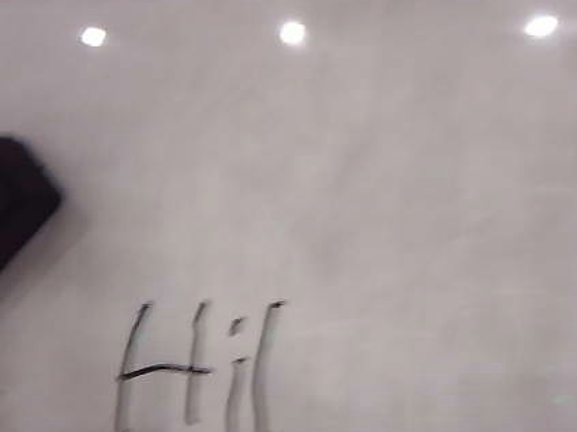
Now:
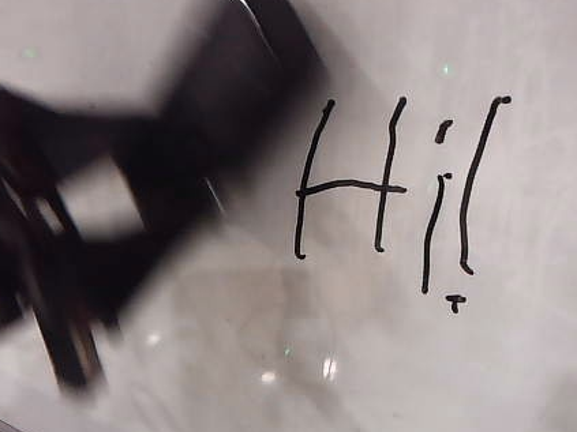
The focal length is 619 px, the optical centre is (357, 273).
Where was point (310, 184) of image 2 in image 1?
[128, 371]
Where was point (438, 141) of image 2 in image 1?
[231, 334]
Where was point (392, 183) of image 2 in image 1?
[196, 368]
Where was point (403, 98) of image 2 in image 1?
[202, 303]
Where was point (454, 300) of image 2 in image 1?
out of view
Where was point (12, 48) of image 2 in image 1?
out of view
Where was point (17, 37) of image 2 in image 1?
out of view
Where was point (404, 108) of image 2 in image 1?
[203, 310]
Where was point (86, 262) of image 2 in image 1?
moved
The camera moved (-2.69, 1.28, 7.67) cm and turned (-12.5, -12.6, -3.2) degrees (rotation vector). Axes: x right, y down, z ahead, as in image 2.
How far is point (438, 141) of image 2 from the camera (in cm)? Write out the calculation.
In image 1: (231, 334)
Lens distortion: small
With the camera's turn undone = (231, 334) rotated by (12.5, 12.6, 3.2) degrees = (370, 195)
Disparity in x = 370 - 438 = -68 px
Pixels from centre = 370 - 357 = 13 px
Depth = (focal length × move right - pixels from centre × move ahead) / disparity = (619 × (-2.69) - 13 × 7.67) / (-68) = (-1665.11 - 99.71) / (-68) = -1764.82 / (-68) = 26.0 cm
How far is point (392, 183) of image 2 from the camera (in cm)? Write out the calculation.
In image 1: (196, 368)
Lens distortion: small
With the camera's turn undone = (196, 368) rotated by (12.5, 12.6, 3.2) degrees = (336, 226)
Disparity in x = 336 - 392 = -56 px
Pixels from centre = 336 - 357 = -21 px
Depth = (focal length × move right - pixels from centre × move ahead) / disparity = (619 × (-2.69) - (-21) × 7.67) / (-56) = (-1665.11 - (-161.07)) / (-56) = -1504.04 / (-56) = 26.9 cm
